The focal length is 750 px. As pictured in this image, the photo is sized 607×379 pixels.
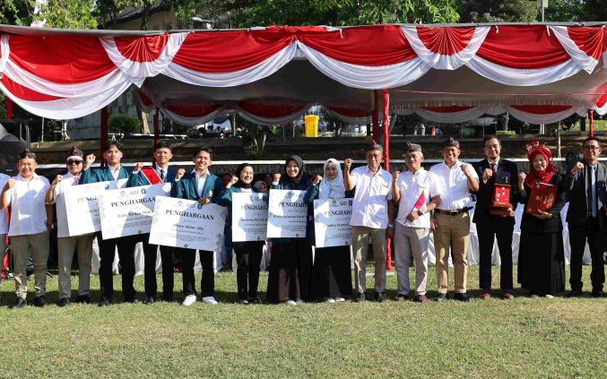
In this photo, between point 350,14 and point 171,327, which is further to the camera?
point 350,14

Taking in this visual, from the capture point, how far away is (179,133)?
34.4 m

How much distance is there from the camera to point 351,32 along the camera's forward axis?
29.9 feet

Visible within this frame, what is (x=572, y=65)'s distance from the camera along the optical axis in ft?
30.1

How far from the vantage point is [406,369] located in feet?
15.9

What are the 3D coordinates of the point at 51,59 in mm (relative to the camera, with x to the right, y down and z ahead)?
(-3098, -1607, 9355)

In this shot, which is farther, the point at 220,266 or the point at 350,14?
the point at 350,14

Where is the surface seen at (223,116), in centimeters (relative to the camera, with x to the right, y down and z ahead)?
(-183, -168, 1730)

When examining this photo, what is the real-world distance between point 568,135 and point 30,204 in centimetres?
2218

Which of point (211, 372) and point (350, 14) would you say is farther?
point (350, 14)

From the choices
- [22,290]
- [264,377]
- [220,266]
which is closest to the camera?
[264,377]

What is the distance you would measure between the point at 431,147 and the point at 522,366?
64.0ft

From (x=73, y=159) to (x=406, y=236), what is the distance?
320 centimetres

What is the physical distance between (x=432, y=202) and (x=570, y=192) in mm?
1400

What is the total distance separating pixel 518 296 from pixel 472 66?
3317mm

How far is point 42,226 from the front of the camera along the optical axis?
23.2ft

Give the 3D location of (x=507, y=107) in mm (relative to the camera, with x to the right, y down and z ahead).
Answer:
(3889, -1551, 14020)

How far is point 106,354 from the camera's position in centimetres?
535

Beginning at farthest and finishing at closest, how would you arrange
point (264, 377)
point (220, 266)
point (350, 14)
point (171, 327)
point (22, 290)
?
point (350, 14) → point (220, 266) → point (22, 290) → point (171, 327) → point (264, 377)

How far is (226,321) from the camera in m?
6.30

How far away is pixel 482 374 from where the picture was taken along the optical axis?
471 centimetres

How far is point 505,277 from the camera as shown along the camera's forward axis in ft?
23.0

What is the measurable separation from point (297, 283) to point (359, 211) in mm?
895
